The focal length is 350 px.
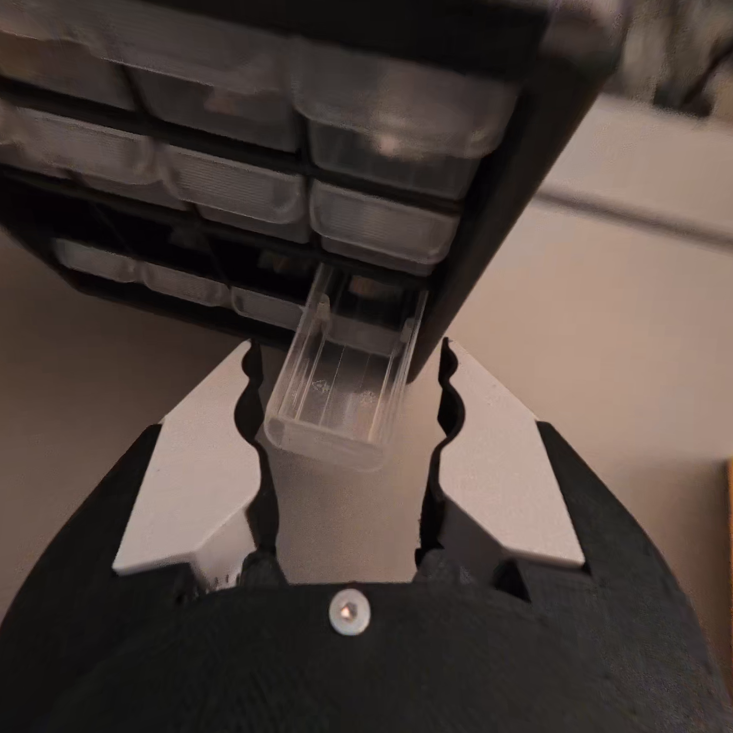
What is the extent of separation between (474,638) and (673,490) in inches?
11.54

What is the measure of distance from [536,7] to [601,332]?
28.8 cm

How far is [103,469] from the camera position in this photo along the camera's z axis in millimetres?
224

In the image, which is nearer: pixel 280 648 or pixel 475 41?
pixel 280 648

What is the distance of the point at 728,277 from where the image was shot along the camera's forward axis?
1.088ft

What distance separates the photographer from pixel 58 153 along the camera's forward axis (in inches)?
5.32

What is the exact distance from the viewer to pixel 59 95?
0.405 feet

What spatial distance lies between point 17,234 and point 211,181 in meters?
0.163

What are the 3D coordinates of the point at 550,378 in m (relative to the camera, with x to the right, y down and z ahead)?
(0.143, 0.009, 0.279)

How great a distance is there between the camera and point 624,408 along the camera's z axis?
0.903ft

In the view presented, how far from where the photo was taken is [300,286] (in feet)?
0.692

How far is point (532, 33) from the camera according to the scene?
0.224 feet

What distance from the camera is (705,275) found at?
33.1 centimetres

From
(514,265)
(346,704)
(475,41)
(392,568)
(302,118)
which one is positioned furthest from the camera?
(514,265)

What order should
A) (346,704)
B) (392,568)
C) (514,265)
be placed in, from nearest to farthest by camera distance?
(346,704), (392,568), (514,265)

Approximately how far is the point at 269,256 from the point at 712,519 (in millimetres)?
347

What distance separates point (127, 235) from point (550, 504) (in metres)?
0.242

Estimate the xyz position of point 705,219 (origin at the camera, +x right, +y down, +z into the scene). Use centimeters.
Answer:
(33.1, -14.5, 35.7)

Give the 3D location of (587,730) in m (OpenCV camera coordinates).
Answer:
(0.025, 0.042, 0.041)

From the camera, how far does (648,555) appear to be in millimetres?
62

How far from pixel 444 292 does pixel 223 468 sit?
0.373 ft

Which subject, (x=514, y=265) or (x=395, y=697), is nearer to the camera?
(x=395, y=697)
